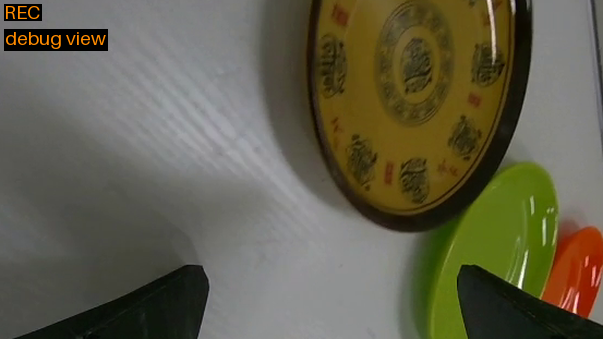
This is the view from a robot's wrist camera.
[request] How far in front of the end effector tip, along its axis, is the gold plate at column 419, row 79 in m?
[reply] 0.095
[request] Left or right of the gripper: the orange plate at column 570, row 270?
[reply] right
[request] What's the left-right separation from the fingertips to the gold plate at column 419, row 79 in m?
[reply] right: 0.040
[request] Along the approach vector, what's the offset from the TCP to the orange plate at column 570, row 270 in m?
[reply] 0.135
